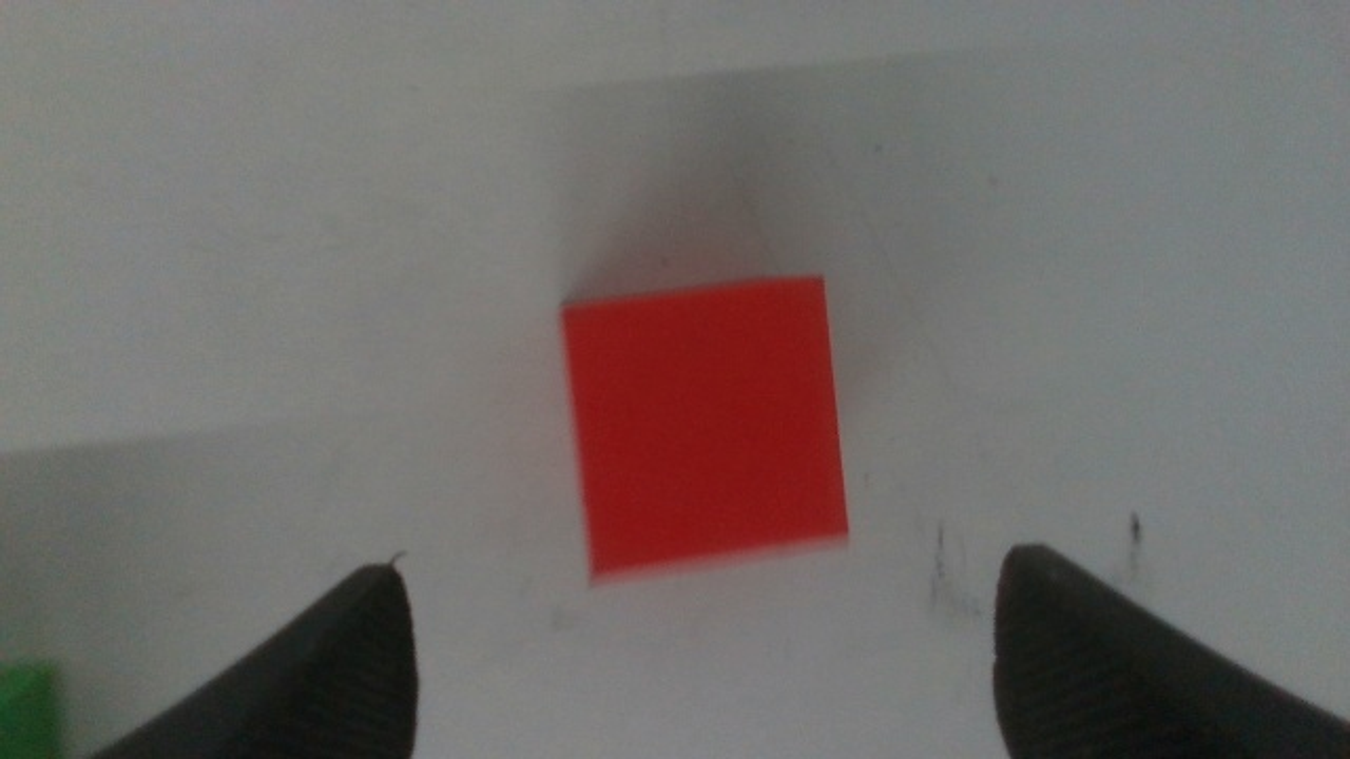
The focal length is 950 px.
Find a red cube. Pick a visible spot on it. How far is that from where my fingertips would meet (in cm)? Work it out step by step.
Where the fingertips would meet: at (706, 628), depth ≈ 11.9 cm
Red cube: at (705, 422), depth ≈ 17.9 cm
Ahead = object depth − fingertip depth = 17.9 − 11.9 = 6.0 cm
Right of the fingertips ≈ 0.2 cm
Down from the fingertips ≈ -2.3 cm
Straight-line distance = √(ahead² + right² + down²) = √(6.0² + 0.2² + (-2.3)²) = 6.4 cm
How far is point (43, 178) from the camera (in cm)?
20.7
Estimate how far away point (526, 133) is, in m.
0.220
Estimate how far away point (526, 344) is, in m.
0.224
